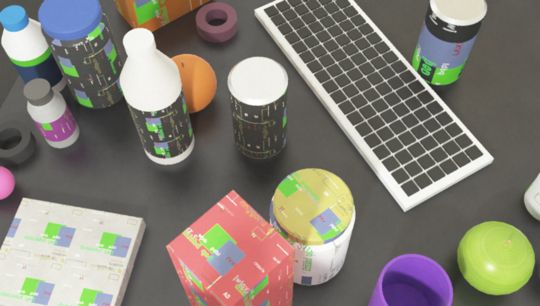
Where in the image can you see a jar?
(83, 50)

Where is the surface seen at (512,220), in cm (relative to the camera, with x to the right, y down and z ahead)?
(28.0, 7.8, 70.3)

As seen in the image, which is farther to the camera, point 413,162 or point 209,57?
point 209,57

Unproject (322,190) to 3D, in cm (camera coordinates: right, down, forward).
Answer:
(5.1, 3.6, 58.8)

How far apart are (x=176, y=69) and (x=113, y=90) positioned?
0.157 metres

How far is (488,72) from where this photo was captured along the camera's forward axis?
813 millimetres

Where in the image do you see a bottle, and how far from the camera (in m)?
(29, 48), 0.727 m

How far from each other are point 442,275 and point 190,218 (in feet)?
0.953

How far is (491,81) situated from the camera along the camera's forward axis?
0.805 metres

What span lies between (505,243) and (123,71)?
427 millimetres

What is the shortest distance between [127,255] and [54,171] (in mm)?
162

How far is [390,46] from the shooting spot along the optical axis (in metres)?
0.820

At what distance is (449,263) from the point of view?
2.225 feet

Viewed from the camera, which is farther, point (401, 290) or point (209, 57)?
point (209, 57)

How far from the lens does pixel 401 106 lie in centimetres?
76.6

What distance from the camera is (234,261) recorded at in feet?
1.531

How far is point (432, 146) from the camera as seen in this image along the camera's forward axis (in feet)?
2.414

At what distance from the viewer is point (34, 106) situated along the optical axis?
0.696m
